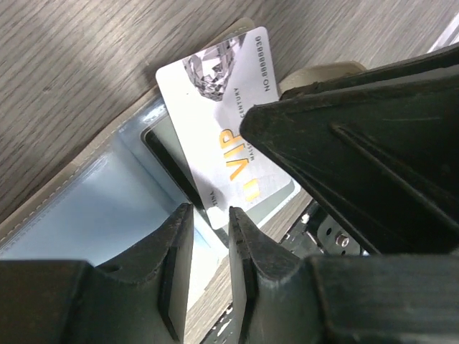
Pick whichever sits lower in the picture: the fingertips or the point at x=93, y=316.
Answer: The point at x=93, y=316
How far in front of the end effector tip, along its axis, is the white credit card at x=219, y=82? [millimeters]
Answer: 32 millimeters
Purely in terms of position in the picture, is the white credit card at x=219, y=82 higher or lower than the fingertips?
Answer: Higher
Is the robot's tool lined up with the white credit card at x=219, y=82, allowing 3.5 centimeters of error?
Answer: No
